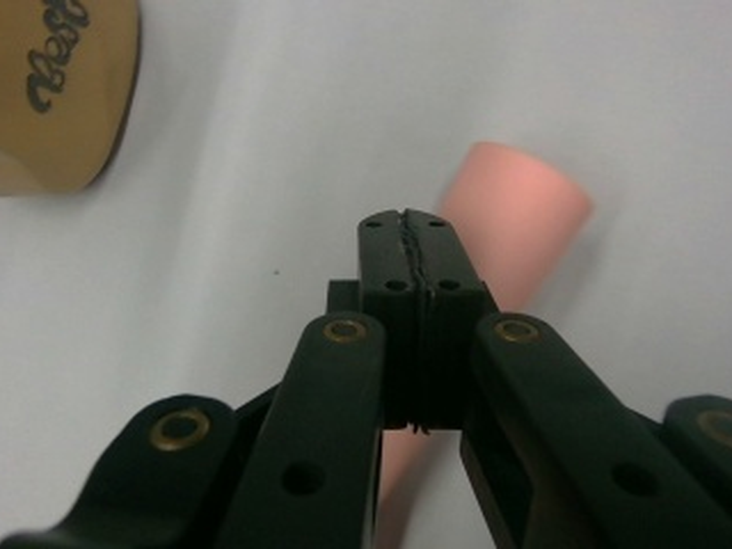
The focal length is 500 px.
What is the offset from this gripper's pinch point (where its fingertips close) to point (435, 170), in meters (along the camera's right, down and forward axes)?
(0.009, -0.031, 0.025)

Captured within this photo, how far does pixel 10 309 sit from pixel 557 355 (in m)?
0.188

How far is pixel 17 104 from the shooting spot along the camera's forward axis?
0.127m

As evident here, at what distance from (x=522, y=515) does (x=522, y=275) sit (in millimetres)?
48

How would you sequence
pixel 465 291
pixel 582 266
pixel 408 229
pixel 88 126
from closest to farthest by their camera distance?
pixel 465 291 < pixel 408 229 < pixel 582 266 < pixel 88 126

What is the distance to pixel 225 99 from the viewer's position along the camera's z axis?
15.5 cm

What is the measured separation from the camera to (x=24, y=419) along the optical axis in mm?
174

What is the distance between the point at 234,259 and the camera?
6.00 inches

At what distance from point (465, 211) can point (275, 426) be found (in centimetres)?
6.5

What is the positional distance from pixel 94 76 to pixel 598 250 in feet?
0.487

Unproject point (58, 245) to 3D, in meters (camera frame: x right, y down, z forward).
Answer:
(-0.107, -0.010, 0.172)

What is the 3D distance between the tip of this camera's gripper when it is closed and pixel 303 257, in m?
0.046

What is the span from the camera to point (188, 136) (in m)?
0.158

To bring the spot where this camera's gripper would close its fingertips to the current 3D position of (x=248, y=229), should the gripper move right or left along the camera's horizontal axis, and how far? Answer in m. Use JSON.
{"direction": "left", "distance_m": 0.046}

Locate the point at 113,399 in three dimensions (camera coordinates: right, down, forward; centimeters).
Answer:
(-8.4, 4.1, 16.4)

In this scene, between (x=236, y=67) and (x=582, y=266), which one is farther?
(x=236, y=67)

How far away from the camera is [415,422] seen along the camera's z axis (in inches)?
3.42

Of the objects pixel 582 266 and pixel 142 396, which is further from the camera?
pixel 142 396

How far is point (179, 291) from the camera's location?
0.158 m

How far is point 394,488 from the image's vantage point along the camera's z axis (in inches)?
5.25

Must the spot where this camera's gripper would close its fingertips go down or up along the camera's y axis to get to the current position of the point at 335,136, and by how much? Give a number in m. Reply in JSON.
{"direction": "up", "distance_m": 0.042}

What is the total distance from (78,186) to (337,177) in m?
0.085

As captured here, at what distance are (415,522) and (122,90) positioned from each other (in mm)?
156

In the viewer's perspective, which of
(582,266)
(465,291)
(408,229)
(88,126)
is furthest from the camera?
(88,126)

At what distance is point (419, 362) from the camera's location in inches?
3.27

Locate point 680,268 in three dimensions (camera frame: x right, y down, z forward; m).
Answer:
(0.076, -0.001, 0.120)

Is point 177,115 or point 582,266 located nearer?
point 582,266
